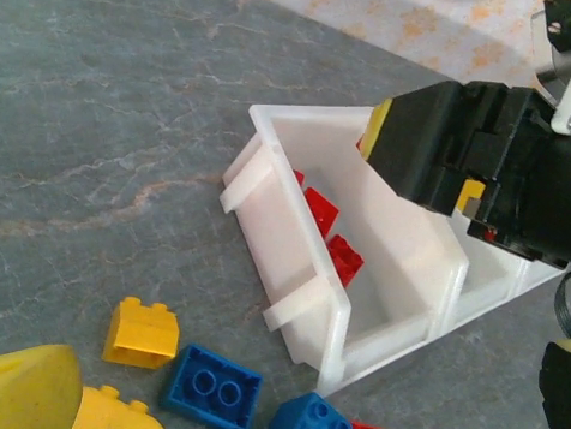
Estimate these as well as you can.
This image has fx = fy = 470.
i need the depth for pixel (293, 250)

Approx. 29.8 cm.

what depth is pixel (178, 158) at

Approx. 35.1 cm.

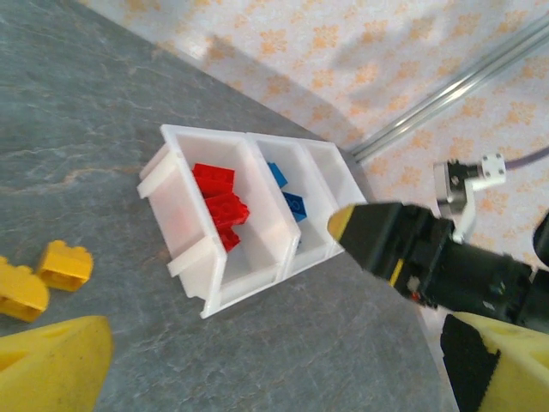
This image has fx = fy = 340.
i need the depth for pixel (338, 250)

Approx. 51.3 cm.

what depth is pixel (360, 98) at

Approx. 75.9 cm.

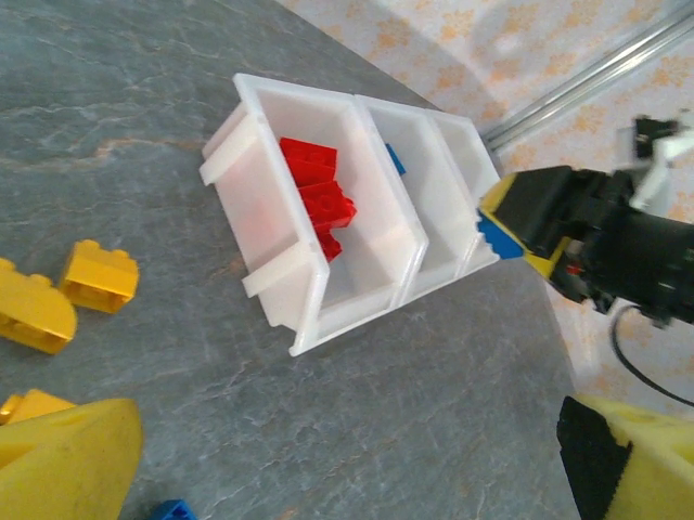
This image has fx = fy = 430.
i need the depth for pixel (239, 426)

Approx. 26.5 cm.

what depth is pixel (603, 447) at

Approx. 7.6 cm.

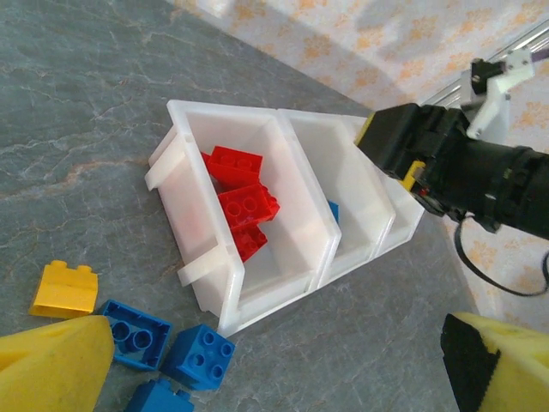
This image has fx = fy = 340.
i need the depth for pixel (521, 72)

Approx. 26.5 cm.

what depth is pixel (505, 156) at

Approx. 24.0 cm.

